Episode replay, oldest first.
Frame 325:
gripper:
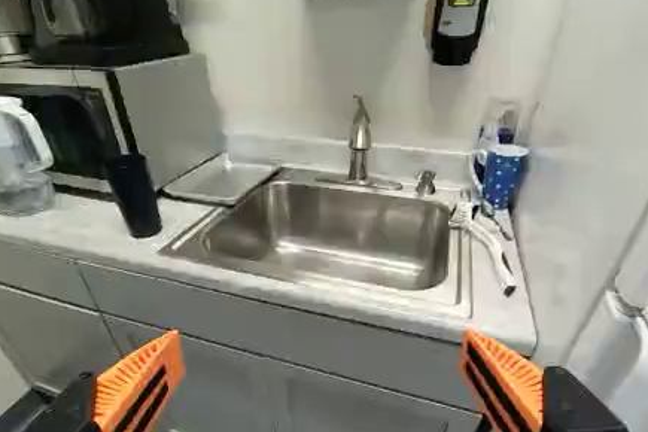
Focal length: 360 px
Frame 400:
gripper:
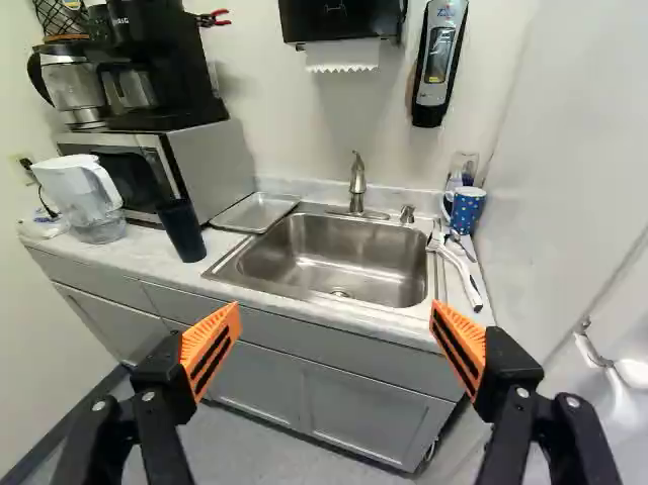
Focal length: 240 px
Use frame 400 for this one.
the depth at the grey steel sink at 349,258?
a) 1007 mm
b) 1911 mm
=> a
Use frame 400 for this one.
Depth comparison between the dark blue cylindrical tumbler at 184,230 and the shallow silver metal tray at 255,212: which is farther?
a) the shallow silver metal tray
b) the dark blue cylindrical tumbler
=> a
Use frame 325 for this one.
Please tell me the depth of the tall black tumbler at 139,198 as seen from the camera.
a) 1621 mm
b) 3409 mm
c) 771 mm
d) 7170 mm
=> c
